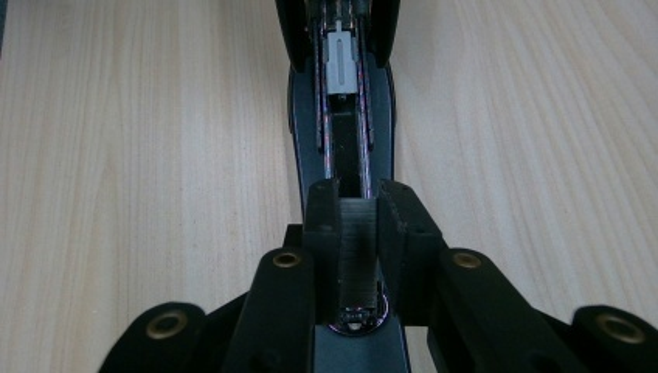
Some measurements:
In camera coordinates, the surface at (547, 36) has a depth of 0.19 meters.
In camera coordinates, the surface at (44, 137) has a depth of 0.18 meters.
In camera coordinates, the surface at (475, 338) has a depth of 0.05 meters.
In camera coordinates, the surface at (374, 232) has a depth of 0.10 meters.
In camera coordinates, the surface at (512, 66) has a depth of 0.18 meters.
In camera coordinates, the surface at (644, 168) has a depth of 0.16 meters.
